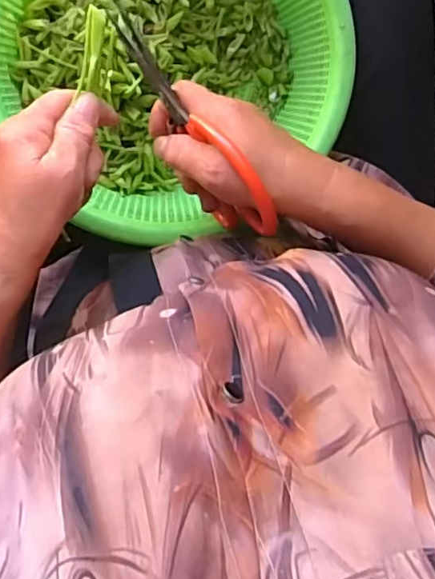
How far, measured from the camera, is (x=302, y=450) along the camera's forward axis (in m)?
0.26

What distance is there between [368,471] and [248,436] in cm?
4.9

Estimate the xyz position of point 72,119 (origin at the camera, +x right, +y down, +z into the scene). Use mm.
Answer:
(-89, -105, 350)

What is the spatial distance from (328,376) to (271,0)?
13.89 inches

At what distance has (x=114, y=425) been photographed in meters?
0.28

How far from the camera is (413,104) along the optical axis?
18.67 inches

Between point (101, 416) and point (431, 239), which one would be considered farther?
point (431, 239)

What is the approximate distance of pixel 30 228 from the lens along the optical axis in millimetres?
331

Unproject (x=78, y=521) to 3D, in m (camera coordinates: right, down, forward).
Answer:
(-0.054, 0.089, 0.253)

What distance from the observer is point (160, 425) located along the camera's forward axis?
10.86 inches

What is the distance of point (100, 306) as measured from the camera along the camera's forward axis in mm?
410

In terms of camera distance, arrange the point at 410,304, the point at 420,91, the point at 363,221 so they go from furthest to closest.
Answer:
the point at 420,91 → the point at 363,221 → the point at 410,304

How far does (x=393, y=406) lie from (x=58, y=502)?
0.15 metres

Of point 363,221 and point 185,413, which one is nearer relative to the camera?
point 185,413

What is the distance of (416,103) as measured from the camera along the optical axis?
47.5 cm

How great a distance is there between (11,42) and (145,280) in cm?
21.1

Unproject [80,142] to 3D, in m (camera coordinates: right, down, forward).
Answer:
(-0.082, -0.089, 0.343)

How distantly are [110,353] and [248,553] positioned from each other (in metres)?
0.12

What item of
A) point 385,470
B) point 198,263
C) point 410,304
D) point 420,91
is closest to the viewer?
point 385,470

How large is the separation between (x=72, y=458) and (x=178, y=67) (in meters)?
0.33

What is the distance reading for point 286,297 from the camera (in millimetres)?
311

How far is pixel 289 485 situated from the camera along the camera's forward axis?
0.24 meters

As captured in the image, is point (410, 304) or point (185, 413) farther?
point (410, 304)
